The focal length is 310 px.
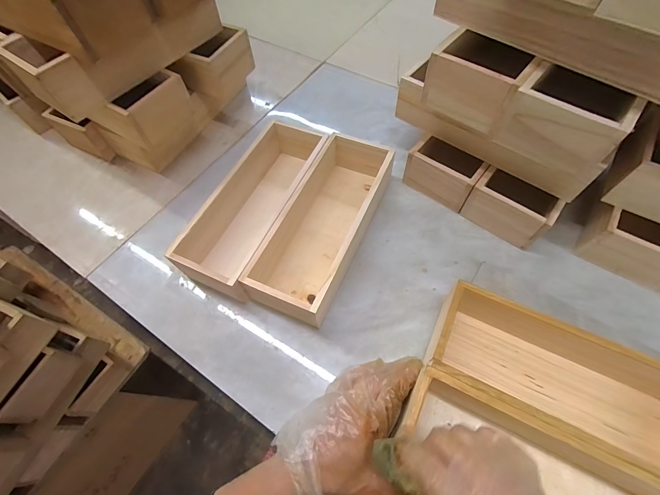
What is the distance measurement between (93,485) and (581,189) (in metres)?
1.110

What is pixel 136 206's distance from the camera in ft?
1.658

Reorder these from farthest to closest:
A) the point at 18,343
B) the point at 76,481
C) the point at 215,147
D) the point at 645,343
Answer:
the point at 76,481
the point at 215,147
the point at 18,343
the point at 645,343

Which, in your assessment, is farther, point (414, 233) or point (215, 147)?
point (215, 147)

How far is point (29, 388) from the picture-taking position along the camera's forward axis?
1.455 feet

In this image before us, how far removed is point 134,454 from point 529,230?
1.062 metres

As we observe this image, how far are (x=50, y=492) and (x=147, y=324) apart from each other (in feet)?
1.723

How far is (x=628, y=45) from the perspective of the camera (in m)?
0.276

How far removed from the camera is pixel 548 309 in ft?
1.269

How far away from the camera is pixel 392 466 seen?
23.9 cm

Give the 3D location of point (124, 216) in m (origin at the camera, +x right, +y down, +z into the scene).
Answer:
(-0.328, -0.050, 0.498)

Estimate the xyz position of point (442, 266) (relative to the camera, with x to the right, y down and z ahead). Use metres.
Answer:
(0.154, 0.026, 0.427)

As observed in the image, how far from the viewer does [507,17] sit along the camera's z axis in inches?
13.12

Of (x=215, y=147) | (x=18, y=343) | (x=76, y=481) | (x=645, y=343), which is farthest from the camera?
(x=76, y=481)

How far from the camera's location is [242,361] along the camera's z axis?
38.0 cm

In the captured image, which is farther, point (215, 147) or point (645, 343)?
point (215, 147)

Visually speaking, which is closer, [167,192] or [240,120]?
[167,192]

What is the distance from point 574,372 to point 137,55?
0.667 m

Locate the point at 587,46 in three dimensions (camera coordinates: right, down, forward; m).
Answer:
(0.245, -0.191, 0.297)

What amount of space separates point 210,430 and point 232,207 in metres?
0.835

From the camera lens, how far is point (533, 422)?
27.0 centimetres

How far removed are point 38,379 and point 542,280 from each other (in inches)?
28.24

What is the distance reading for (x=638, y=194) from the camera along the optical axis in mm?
363
